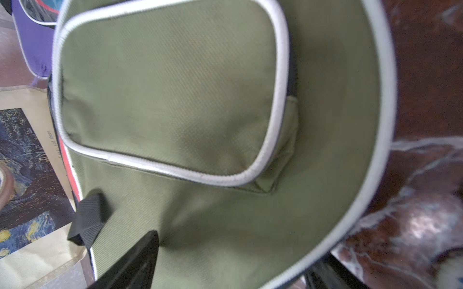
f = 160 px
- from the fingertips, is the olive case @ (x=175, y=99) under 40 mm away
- no
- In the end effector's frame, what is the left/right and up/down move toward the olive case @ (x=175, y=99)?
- left: 25 mm, up: 71 mm
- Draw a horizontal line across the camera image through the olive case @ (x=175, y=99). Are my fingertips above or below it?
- below
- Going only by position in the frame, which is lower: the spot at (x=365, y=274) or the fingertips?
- the spot at (x=365, y=274)
